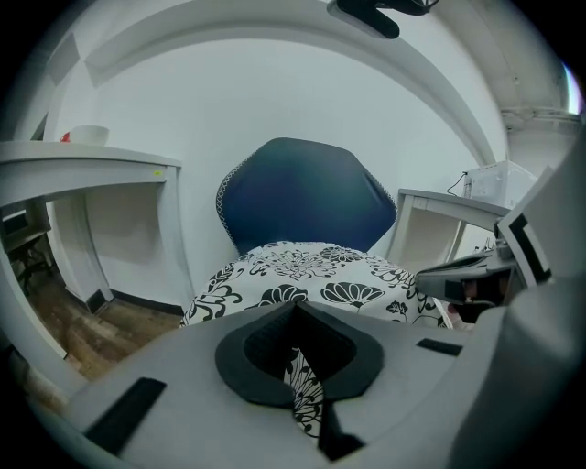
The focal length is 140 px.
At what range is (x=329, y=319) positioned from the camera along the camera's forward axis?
0.246 ft

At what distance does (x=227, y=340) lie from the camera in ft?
0.175

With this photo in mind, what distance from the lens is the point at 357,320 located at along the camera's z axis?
0.071 metres

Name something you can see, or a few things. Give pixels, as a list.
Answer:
- cushion [302,275]

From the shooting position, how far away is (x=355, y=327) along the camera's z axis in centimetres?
6.4

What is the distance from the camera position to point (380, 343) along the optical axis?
0.156 feet

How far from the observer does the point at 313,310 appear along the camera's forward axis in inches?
3.42

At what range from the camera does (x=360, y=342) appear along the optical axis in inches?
2.00

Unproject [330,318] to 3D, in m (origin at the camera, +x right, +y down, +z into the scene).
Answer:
(0.023, 0.052, 0.076)

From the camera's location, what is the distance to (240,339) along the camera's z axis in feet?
0.181
